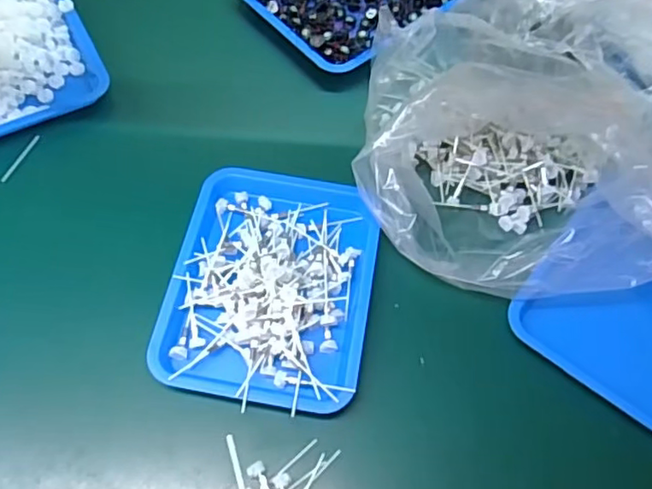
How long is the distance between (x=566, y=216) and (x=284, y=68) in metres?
0.460

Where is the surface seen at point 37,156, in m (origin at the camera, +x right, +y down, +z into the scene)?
(-0.395, -0.121, 0.805)

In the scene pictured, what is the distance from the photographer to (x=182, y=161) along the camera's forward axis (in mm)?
840

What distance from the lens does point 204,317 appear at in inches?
26.56

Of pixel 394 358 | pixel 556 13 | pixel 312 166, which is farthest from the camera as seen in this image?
pixel 312 166

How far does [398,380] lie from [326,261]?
0.161 m

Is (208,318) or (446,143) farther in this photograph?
(446,143)

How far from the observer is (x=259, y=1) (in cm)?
92.8

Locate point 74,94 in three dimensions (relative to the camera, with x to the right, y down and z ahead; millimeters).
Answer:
(-360, -215, 843)

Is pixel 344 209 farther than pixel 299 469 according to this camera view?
Yes

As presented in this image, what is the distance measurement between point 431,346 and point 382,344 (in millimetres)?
57

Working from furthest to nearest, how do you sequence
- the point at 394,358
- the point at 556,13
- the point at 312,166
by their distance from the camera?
1. the point at 312,166
2. the point at 556,13
3. the point at 394,358

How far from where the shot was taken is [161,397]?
0.646 m

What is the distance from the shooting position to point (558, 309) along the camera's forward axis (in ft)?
2.354

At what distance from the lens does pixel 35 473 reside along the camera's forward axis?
0.595 m

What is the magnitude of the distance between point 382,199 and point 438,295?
0.439 feet

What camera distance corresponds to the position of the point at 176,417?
2.075 feet

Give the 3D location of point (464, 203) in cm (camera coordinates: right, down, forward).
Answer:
(18.1, -5.3, 77.7)

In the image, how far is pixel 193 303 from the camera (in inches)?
26.56

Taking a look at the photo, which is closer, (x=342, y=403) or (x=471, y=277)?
(x=342, y=403)

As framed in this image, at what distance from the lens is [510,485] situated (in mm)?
620

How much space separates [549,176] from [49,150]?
670 mm

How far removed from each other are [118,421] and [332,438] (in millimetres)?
230
